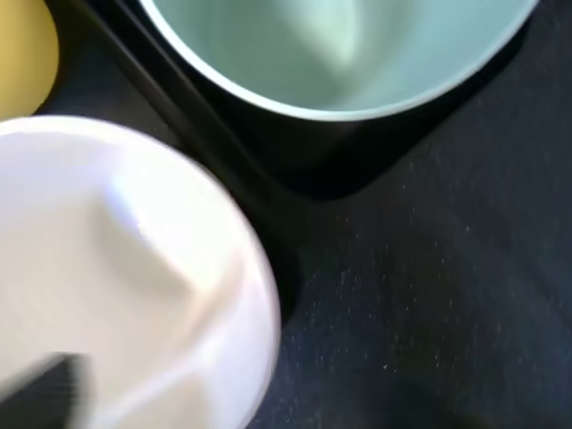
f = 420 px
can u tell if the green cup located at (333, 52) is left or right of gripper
right

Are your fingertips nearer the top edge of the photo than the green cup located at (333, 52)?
no

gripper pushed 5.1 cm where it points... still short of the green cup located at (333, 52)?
yes

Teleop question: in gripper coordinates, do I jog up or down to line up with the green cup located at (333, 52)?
up

